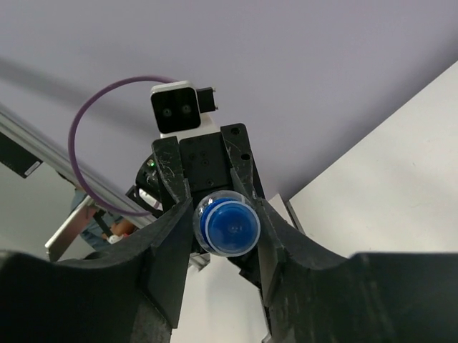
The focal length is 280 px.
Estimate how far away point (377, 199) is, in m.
0.520
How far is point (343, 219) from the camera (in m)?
0.546
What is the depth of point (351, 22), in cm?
61.8
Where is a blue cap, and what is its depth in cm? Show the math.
Position in the image: (230, 223)
Opposite edges: (219, 253), (240, 201)
Size in the image = sqrt((240 - 219)**2 + (253 - 201)**2) = 56 px
Actual size ~ 2.4 cm
Distance = focal length * actual size / size in the image = 280 * 2.4 / 56 = 12.0 cm
